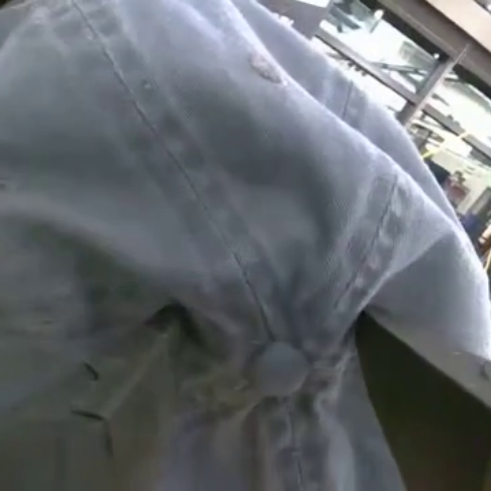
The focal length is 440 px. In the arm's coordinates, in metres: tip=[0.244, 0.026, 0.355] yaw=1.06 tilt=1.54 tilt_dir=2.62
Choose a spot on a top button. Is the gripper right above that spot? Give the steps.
Top button: at (278, 368)
Going straight down, the gripper lands at: (277, 321)
Error right in the image ≈ -0.001 m
Error up in the image ≈ -0.017 m
Image right, in the arm's axes = (cos(yaw), sin(yaw)) = (cos(1.06), sin(1.06)) = (0.489, 0.872)
Image up, in the arm's axes = (-sin(yaw), cos(yaw)) = (-0.872, 0.489)
Move = error right · image right + error up · image up = -0.001 · (0.489, 0.872) + (-0.017) · (-0.872, 0.489) = (0.014, -0.009) m
Target = tip + move = (0.244, 0.026) + (0.014, -0.009) = (0.258, 0.017) m
Length of the move = √(0.014² + (-0.009)²) = 0.017 m
Lined up (within 0.02 m)? 0.017 < 0.02, so yes
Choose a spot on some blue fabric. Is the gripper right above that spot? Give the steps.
Blue fabric: at (161, 164)
Going straight down, the gripper lands at: (277, 321)
Error right in the image ≈ -0.041 m
Error up in the image ≈ -0.002 m
Image right, in the arm's axes = (cos(yaw), sin(yaw)) = (cos(1.06), sin(1.06)) = (0.489, 0.872)
Image up, in the arm's axes = (-sin(yaw), cos(yaw)) = (-0.872, 0.489)
Move = error right · image right + error up · image up = -0.041 · (0.489, 0.872) + (-0.002) · (-0.872, 0.489) = (-0.018, -0.037) m
Target = tip + move = (0.244, 0.026) + (-0.018, -0.037) = (0.226, -0.011) m
Length of the move = √((-0.018)² + (-0.037)²) = 0.041 m
Lined up (within 0.02 m)? 0.041 ≥ 0.02, so no
